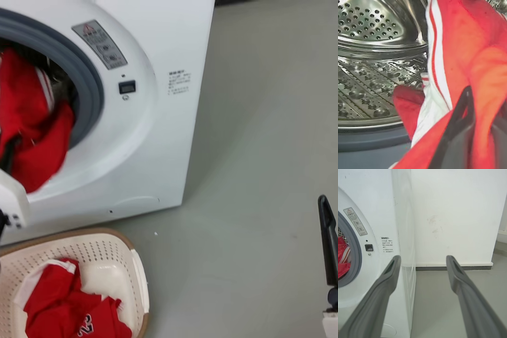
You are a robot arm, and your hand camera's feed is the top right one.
Question: How far would I have to move to get from the surface at (384, 154) to the surface at (498, 118) in a straight line, in centimeters?
Answer: The Euclidean distance from the surface at (384, 154) to the surface at (498, 118) measures 19.0cm.

Question: Between the surface at (390, 140) and the surface at (498, 118), which is at greater depth?
Answer: Of the pair the surface at (390, 140) and the surface at (498, 118), the one farther out is the surface at (390, 140).

Question: Identify whichever of the surface at (344, 121) and the surface at (454, 44) lies farther from the camera.
Answer: Comparing the surface at (454, 44) and the surface at (344, 121), the more distant object is the surface at (344, 121).

Question: Depth to the surface at (384, 154), please. Measure in centimeters.
Answer: The surface at (384, 154) sits 24.7cm from the camera.

Question: Quick one: depth of the surface at (368, 124), in centimeters?
Answer: From the lens, the surface at (368, 124) is about 28.1cm away.

